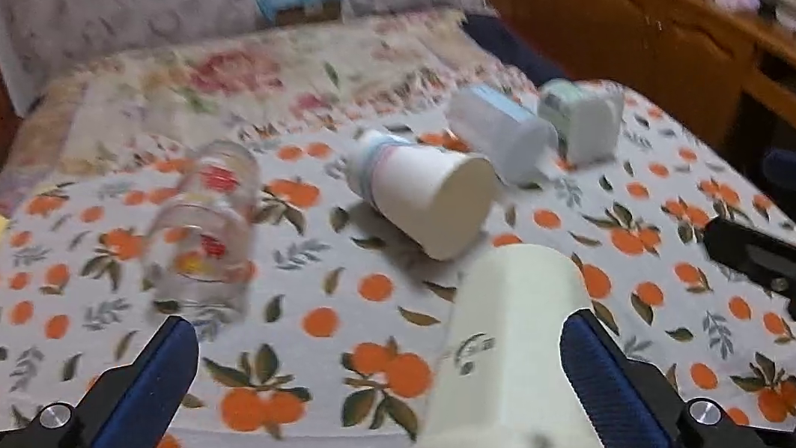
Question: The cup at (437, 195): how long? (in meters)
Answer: around 0.102 m

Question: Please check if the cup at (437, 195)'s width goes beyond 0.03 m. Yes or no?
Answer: Yes.

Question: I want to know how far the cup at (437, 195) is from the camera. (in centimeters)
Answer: Depth: 26.0 cm.

